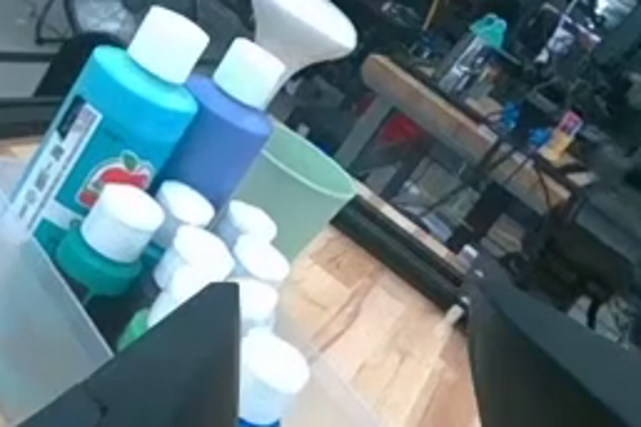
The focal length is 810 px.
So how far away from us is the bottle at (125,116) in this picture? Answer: 0.32 metres
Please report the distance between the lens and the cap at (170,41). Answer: 0.33 metres
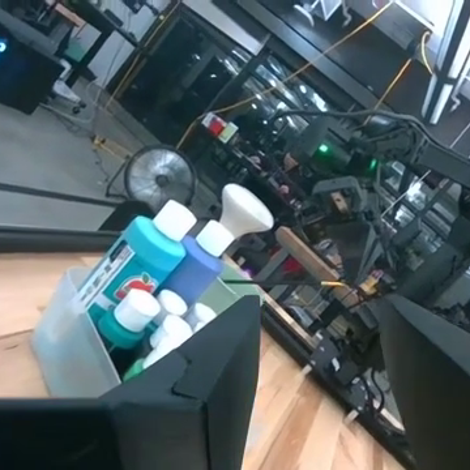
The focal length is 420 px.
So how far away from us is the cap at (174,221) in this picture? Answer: 0.33 metres
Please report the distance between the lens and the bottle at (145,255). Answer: 0.32 metres
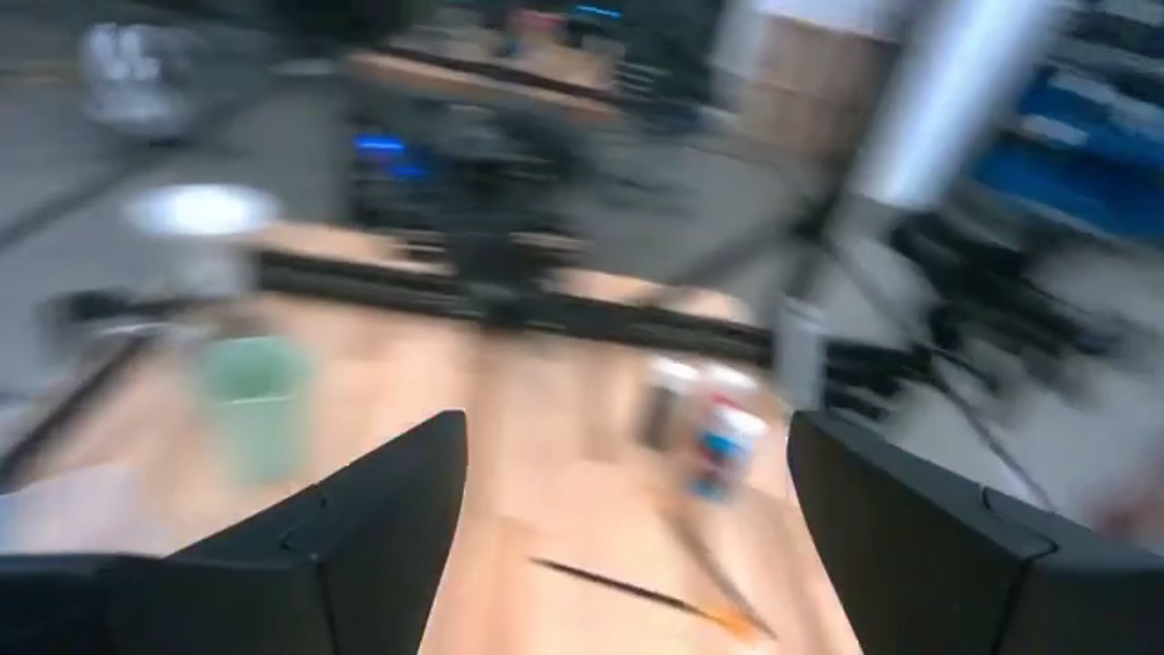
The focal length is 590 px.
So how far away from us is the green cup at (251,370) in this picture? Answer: 0.50 metres
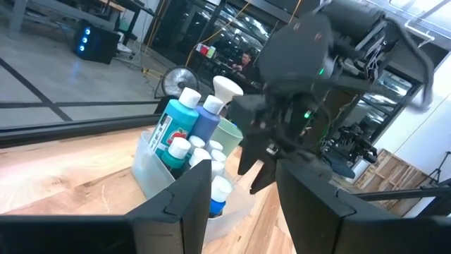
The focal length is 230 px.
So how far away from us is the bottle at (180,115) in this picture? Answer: 0.33 metres
